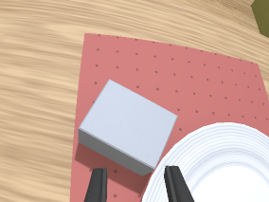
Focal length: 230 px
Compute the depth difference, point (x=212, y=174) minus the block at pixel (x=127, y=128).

4.4 cm

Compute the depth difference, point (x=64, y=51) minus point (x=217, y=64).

-5.1 cm

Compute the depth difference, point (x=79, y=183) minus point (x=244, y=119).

-8.6 cm

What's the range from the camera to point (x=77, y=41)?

29.1 cm

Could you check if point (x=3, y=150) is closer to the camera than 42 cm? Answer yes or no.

yes

